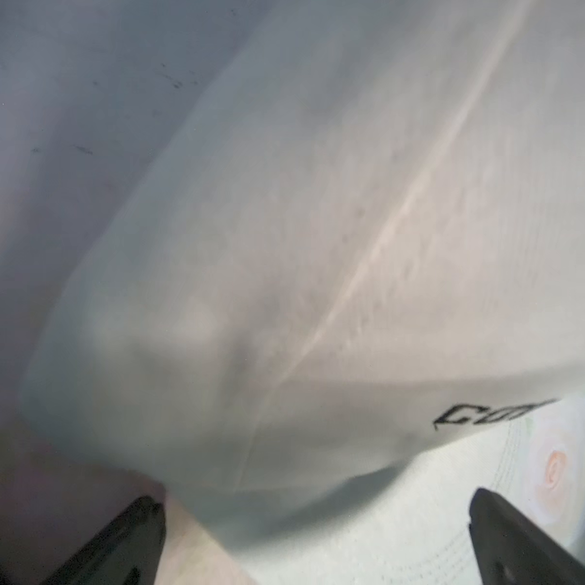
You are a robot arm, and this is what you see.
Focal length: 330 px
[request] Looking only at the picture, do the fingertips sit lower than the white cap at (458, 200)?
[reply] yes
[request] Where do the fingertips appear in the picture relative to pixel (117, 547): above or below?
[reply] above
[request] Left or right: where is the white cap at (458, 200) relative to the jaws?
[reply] right
